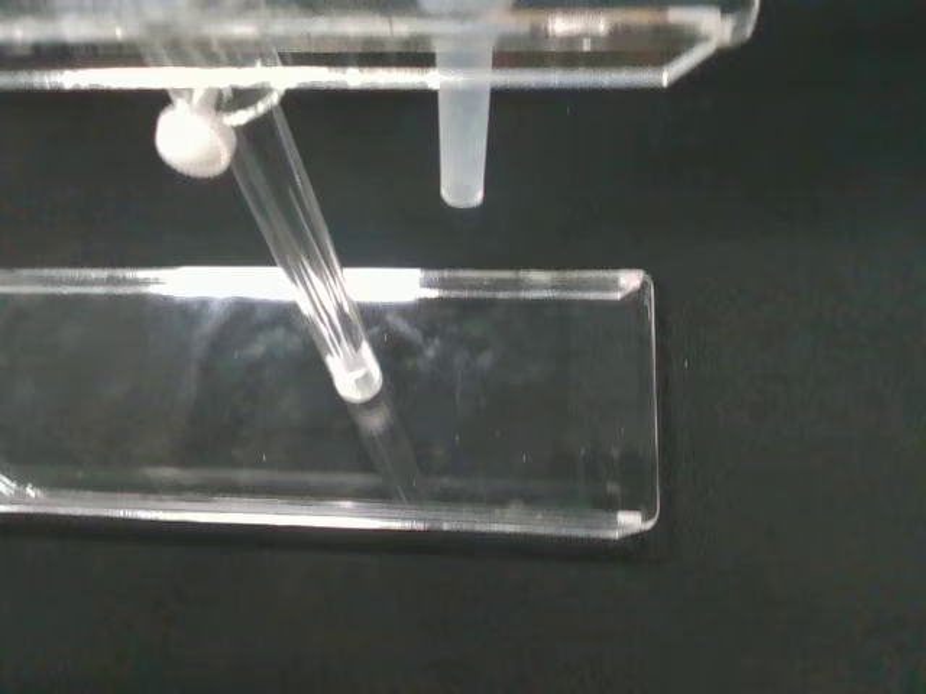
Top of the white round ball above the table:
15cm
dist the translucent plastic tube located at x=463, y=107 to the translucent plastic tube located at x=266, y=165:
5cm
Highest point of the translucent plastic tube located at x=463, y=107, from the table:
18cm
